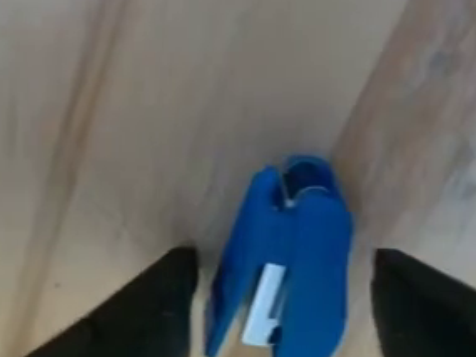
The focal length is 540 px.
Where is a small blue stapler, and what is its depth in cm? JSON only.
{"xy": [291, 237], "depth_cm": 9.0}
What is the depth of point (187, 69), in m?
0.09
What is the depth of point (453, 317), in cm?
7.4
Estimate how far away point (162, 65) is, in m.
0.09
